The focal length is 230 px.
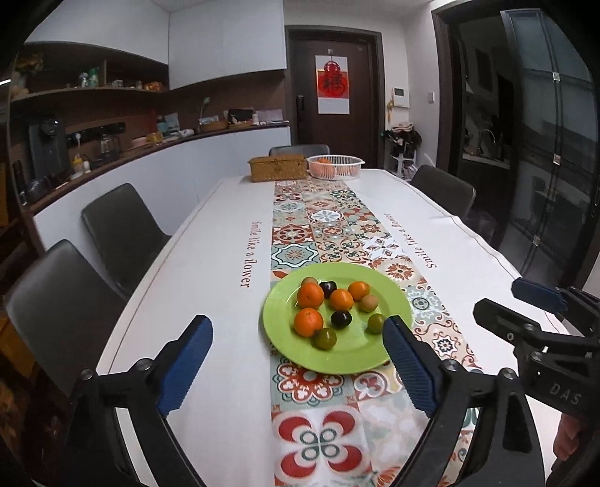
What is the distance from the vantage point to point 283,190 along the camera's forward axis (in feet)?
2.85

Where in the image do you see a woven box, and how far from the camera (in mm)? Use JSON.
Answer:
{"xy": [278, 168], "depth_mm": 966}

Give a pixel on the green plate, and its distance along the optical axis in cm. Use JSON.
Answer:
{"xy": [394, 300], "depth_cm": 33.2}

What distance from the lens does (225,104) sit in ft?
5.71

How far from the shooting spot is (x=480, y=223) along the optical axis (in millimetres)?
1725

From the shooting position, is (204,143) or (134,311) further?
(204,143)

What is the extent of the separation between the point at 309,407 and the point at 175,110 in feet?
8.07

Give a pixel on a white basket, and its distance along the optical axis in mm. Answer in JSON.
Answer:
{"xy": [336, 166], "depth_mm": 911}

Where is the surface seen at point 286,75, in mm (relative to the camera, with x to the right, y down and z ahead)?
(-102, -1644, 1652)

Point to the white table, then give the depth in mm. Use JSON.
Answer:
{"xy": [210, 262], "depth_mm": 478}

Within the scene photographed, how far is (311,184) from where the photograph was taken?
925 mm

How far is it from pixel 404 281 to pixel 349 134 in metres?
2.25

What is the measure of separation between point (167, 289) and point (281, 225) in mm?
328

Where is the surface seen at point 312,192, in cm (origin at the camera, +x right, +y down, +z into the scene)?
(5.7, -22.6, 82.3)

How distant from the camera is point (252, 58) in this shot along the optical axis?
4.323 feet

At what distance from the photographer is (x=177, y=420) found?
0.643ft

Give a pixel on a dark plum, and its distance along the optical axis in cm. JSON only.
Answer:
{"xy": [340, 318], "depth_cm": 30.1}

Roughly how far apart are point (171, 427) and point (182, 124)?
236.9 centimetres

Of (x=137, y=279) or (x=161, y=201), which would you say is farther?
(x=161, y=201)

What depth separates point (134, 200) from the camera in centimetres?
87.9

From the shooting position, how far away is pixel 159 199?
4.092 feet

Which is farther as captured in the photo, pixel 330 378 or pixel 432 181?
pixel 432 181
